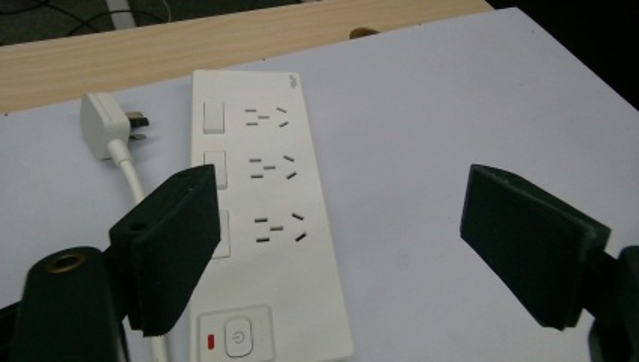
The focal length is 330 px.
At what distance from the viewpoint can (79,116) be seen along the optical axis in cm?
23.9

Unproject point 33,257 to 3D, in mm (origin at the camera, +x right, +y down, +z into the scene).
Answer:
(-166, 45, 189)

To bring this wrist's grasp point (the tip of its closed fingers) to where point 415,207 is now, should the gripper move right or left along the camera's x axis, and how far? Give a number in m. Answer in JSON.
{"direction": "right", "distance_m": 0.062}

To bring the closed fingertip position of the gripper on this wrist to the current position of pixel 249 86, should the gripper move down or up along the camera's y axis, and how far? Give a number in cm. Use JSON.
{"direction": "up", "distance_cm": 8.0}

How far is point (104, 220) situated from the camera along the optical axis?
0.679 ft

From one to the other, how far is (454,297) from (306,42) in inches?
11.12

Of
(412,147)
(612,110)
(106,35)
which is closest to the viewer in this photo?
(412,147)

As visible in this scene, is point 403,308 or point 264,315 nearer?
point 264,315

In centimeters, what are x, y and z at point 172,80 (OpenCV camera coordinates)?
(-12.2, -8.4, 27.2)

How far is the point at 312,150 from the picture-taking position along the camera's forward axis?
0.24 m

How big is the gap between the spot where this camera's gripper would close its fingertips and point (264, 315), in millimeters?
99

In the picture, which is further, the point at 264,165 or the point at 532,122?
the point at 532,122

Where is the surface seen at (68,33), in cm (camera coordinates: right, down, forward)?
(-85.5, -50.3, 111.0)

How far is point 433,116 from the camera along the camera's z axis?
0.30 meters

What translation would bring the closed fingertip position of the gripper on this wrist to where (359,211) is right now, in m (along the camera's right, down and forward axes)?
(0.018, 0.015, 0.118)

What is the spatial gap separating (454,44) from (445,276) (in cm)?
27.2

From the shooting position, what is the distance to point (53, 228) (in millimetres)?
199

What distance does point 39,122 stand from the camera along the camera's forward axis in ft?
0.76

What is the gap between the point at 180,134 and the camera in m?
0.25

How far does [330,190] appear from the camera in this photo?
23.4cm

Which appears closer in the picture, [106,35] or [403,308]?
[403,308]

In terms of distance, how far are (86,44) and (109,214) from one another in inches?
7.31

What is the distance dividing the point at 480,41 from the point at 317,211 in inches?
12.44

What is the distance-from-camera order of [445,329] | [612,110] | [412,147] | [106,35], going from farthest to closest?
[612,110] > [106,35] > [412,147] > [445,329]

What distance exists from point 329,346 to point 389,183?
12.4cm

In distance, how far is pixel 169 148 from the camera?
242mm
